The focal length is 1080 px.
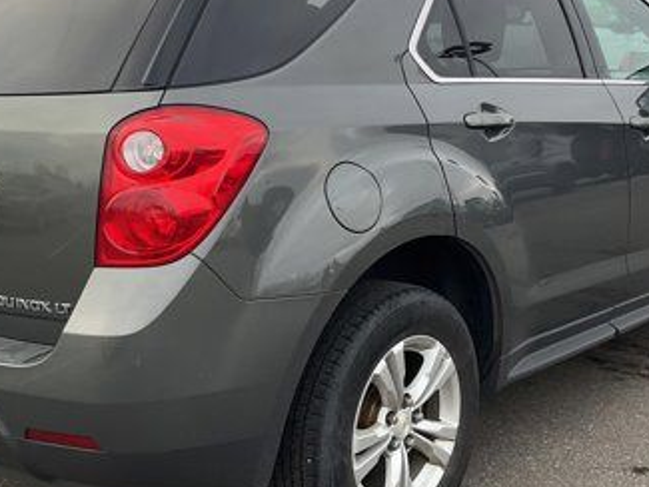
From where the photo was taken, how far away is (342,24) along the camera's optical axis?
2.87m

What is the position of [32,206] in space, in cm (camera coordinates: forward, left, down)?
(250, 67, -9)

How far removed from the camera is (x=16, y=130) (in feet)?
8.36

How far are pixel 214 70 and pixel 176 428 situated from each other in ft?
2.72

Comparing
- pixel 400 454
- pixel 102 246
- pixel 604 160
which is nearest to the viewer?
pixel 102 246

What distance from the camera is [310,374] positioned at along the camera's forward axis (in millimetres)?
2715

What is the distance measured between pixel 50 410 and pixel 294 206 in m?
0.72

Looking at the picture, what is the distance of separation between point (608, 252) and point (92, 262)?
196 cm

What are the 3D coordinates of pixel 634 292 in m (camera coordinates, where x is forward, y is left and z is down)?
(3.96, -1.13, 0.18)

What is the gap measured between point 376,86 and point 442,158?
276mm

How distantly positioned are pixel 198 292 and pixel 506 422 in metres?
1.94

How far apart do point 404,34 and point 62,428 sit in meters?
1.41

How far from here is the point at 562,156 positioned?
3.41 meters

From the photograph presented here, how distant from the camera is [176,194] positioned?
94.5 inches

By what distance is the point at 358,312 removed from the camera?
2.76 meters

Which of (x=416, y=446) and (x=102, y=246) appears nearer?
(x=102, y=246)

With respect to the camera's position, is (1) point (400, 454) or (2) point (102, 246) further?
(1) point (400, 454)

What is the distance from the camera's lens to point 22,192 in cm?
252

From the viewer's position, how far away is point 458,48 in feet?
10.5

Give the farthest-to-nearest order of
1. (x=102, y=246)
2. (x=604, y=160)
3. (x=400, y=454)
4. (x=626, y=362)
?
(x=626, y=362), (x=604, y=160), (x=400, y=454), (x=102, y=246)

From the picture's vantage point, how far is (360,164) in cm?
271

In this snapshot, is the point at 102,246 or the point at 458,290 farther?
the point at 458,290

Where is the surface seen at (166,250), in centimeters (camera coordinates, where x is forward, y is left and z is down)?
(240, 35, 2)
